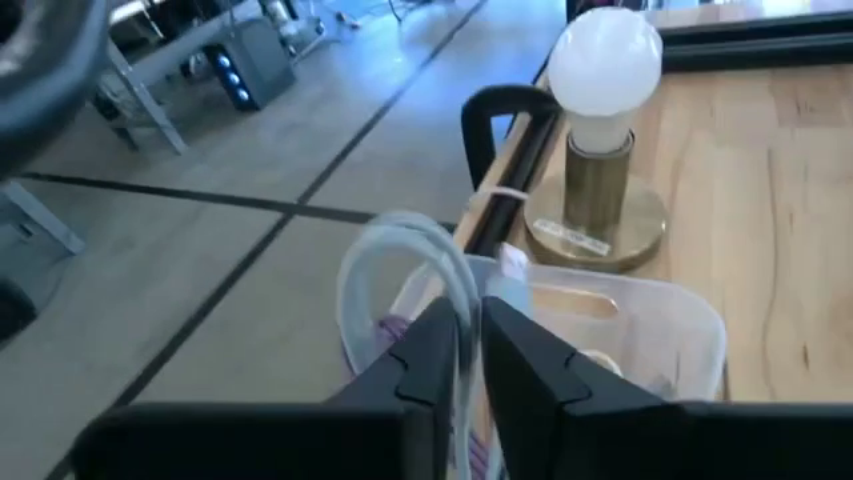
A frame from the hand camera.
finger alignment to the white bulb	right 81 millimeters; up 75 millimeters
fingertips → the small white label at (543,226)	215 millimeters
forward reach from the fingertips to the white bulb	144 millimeters
